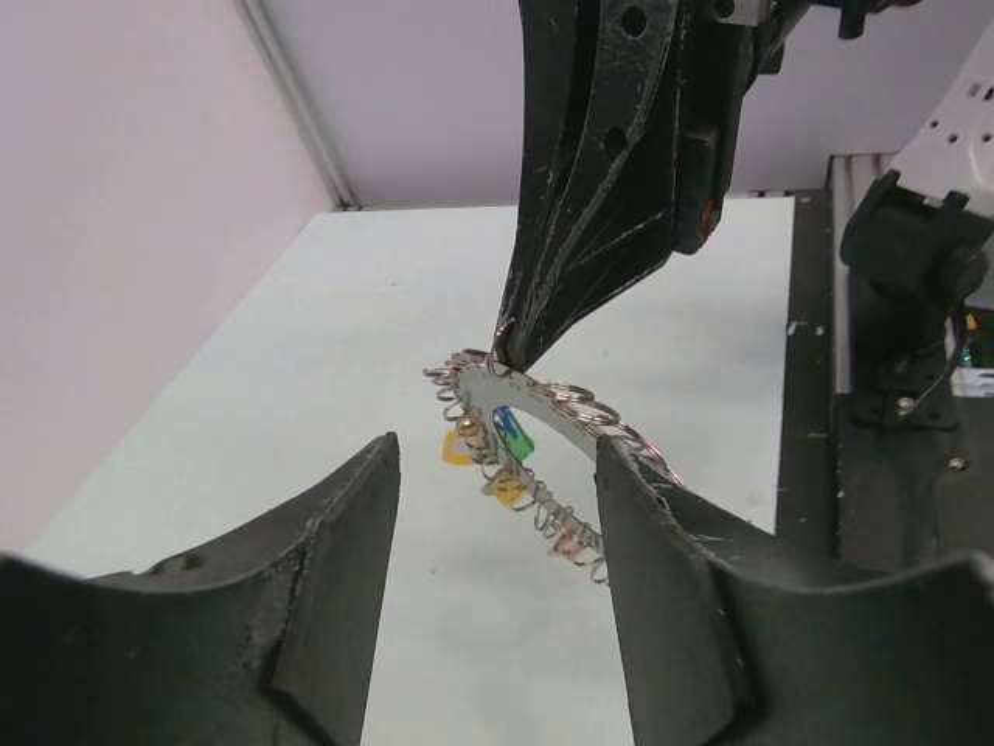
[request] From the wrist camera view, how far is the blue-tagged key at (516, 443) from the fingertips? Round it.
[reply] I'd put it at 4in.
